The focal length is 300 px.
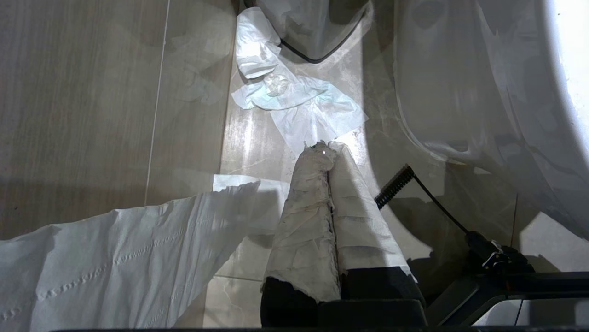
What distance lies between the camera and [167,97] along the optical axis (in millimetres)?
347

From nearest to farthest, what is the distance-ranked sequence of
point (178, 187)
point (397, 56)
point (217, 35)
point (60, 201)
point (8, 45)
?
point (8, 45)
point (60, 201)
point (178, 187)
point (217, 35)
point (397, 56)

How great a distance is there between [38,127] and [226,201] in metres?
0.148

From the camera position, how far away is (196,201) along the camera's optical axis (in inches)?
8.10

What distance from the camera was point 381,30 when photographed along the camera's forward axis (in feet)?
1.940

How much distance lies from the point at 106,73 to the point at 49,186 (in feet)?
0.329

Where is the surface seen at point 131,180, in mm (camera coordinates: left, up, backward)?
(165, -9, -296)

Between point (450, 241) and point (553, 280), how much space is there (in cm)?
22.1

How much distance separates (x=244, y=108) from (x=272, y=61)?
10.7 cm

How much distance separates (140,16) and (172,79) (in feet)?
0.282

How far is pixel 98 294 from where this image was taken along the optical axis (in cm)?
11.7

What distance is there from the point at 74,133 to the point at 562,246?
2.662 feet

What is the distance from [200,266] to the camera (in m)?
0.245

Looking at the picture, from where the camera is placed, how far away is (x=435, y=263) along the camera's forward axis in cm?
59.1

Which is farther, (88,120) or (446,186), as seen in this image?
(446,186)

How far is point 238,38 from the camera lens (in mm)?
573

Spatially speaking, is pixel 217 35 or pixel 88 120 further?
pixel 217 35

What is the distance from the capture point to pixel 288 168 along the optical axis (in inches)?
23.65

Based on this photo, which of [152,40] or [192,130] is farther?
[192,130]

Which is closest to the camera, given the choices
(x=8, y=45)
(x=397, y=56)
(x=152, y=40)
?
(x=8, y=45)

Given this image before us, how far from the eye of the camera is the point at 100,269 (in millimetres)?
115

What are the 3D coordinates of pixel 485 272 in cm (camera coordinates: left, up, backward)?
(-26.9, -14.4, -42.1)

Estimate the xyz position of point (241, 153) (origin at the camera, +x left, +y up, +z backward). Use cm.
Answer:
(10.9, 3.6, -59.7)
